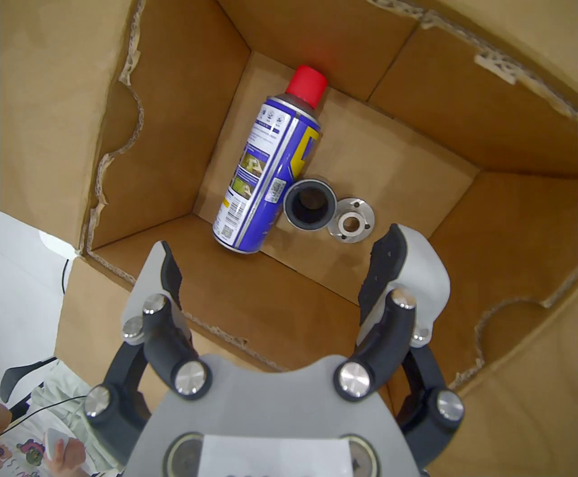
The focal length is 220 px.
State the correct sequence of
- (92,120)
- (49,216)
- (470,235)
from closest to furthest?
(92,120), (49,216), (470,235)

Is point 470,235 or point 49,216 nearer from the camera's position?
point 49,216

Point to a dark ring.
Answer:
(311, 203)

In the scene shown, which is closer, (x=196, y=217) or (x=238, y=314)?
(x=238, y=314)

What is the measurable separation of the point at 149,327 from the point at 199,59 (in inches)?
8.37

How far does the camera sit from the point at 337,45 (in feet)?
0.484

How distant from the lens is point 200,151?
0.818 ft

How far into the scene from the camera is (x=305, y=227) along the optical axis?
211 millimetres

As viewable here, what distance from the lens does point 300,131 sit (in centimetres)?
19.3

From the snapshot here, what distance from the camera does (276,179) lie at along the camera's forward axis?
8.27 inches

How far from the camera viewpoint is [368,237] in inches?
10.59

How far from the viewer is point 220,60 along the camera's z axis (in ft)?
0.664

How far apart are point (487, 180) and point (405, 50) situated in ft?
0.562

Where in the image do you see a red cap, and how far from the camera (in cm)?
(307, 86), 19.4 cm

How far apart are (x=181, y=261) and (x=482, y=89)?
260 millimetres

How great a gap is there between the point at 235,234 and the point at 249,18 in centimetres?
19.3

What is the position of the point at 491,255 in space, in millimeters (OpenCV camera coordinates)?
(165, 19, 158)

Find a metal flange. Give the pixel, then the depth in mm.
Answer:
(352, 220), 263 mm

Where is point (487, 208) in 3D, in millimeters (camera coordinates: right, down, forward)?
(191, -22, 187)

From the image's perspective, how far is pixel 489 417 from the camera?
115mm
